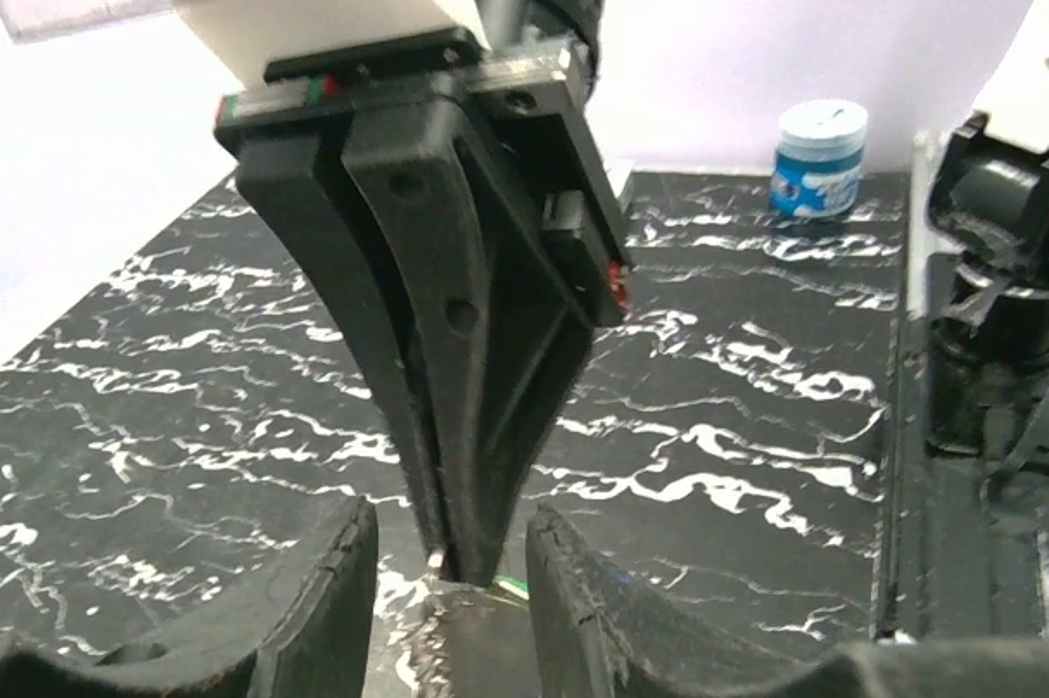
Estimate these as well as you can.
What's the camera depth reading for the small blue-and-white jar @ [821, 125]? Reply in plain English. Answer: The camera is separated from the small blue-and-white jar @ [821, 125] by 0.575 metres.
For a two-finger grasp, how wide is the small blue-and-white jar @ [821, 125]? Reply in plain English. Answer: In reality, the small blue-and-white jar @ [821, 125] is 0.064 metres wide.
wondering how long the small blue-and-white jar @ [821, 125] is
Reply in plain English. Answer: Measured end to end, the small blue-and-white jar @ [821, 125] is approximately 0.095 metres.
